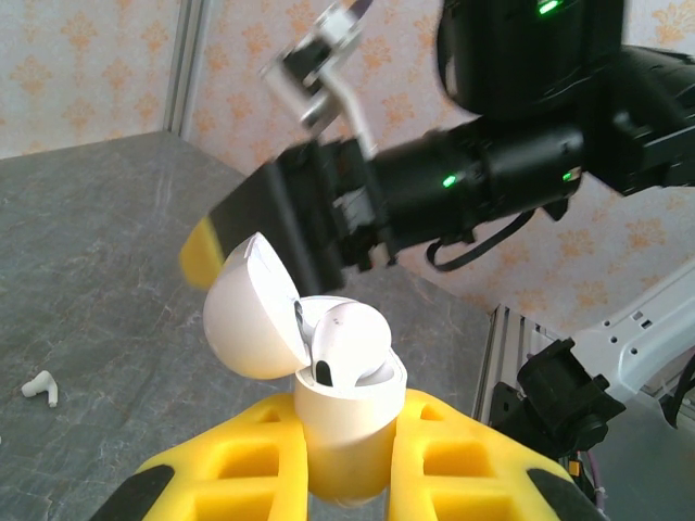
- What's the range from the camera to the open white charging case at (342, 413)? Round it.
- 3 inches
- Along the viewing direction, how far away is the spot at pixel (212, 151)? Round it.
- 34 inches
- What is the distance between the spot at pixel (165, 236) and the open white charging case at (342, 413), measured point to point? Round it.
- 22 inches
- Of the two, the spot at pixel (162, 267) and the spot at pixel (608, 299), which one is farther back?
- the spot at pixel (608, 299)
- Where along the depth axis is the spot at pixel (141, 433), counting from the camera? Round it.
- 14 inches
